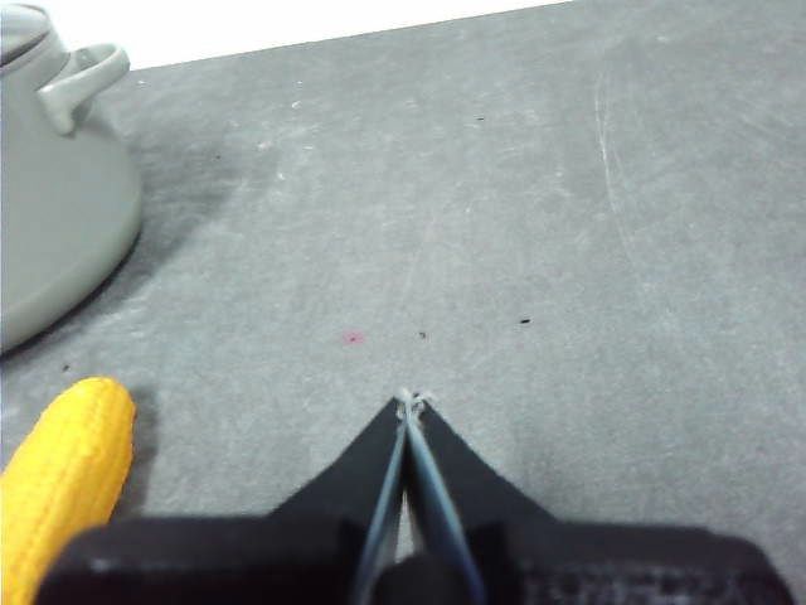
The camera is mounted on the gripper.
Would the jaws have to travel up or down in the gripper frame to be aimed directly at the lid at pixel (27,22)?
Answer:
In the tool frame, the vertical direction toward the lid at pixel (27,22) is up.
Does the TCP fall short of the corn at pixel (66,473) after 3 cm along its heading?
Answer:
yes
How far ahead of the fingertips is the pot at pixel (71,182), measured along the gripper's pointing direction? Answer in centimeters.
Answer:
About 19.7 cm, forward only.
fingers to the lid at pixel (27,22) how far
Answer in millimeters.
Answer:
I estimate 340 mm.
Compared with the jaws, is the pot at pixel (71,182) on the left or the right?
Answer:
It's left for the pot at pixel (71,182).
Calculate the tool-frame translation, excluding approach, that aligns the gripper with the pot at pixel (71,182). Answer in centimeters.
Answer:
To line the gripper up with the pot at pixel (71,182) in its own frame, it should move 18.4 cm left and 2.1 cm up.
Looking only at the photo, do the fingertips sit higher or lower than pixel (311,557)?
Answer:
The fingertips are higher in the photo.
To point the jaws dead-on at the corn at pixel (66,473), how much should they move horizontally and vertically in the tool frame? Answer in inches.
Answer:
It's 5.1 in left and 2.6 in down in the gripper's frame.
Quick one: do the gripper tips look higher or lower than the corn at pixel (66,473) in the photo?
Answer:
In the photo, the gripper tips appear higher than the corn at pixel (66,473).
